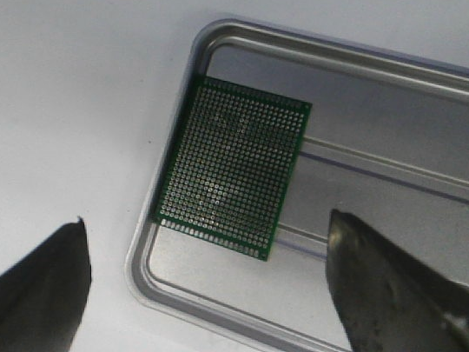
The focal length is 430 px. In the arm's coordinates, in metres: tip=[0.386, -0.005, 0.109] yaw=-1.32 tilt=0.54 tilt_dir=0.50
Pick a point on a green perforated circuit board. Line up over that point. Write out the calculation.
Green perforated circuit board: pixel (234, 166)
Going straight down, the gripper lands at: (239, 228)
Error right in the image ≈ -0.001 m
Error up in the image ≈ 0.031 m
Image right, in the arm's axes = (cos(yaw), sin(yaw)) = (cos(-1.32), sin(-1.32)) = (0.248, -0.969)
Image up, in the arm's axes = (-sin(yaw), cos(yaw)) = (0.969, 0.248)
Move = error right · image right + error up · image up = -0.001 · (0.248, -0.969) + 0.031 · (0.969, 0.248) = (0.030, 0.009) m
Goal = tip + move = (0.386, -0.005) + (0.030, 0.009) = (0.416, 0.004) m
Length of the move = √(0.030² + 0.009²) = 0.031 m
Lined up to begin with (within 0.02 m)? 0.031 ≥ 0.02, so no
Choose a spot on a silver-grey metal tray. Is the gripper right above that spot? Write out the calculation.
Silver-grey metal tray: pixel (341, 56)
Going straight down, the gripper lands at: (239, 228)
Error right in the image ≈ 0.054 m
Error up in the image ≈ 0.083 m
Image right, in the arm's axes = (cos(yaw), sin(yaw)) = (cos(-1.32), sin(-1.32)) = (0.248, -0.969)
Image up, in the arm's axes = (-sin(yaw), cos(yaw)) = (0.969, 0.248)
Move = error right · image right + error up · image up = 0.054 · (0.248, -0.969) + 0.083 · (0.969, 0.248) = (0.094, -0.032) m
Goal = tip + move = (0.386, -0.005) + (0.094, -0.032) = (0.480, -0.037) m
Length of the move = √(0.094² + (-0.032)²) = 0.099 m
Lined up (within 0.02 m)? 0.099 ≥ 0.02, so no
